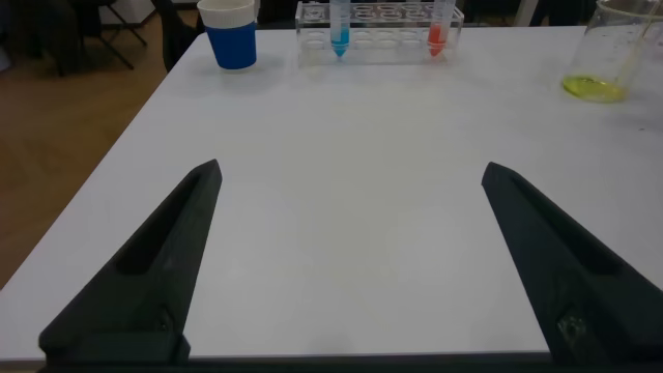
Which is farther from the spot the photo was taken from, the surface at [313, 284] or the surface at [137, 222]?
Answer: The surface at [137, 222].
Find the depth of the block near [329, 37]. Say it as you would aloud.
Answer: Block not found.
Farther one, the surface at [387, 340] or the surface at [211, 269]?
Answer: The surface at [211, 269].
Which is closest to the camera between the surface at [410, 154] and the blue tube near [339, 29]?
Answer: The surface at [410, 154].
